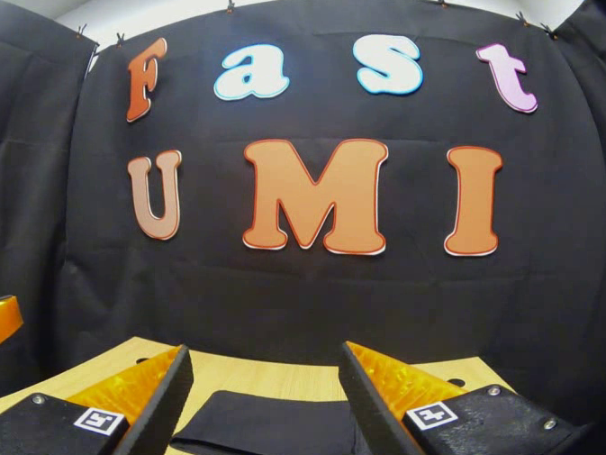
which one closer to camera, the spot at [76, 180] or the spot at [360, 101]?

The spot at [360, 101].

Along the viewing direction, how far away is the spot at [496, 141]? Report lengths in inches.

25 inches.

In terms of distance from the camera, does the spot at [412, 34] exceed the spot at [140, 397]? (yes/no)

Yes.

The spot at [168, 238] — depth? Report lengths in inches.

31 inches.

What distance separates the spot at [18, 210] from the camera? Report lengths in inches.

26 inches.

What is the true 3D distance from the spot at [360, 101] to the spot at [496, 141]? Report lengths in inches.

16 inches.

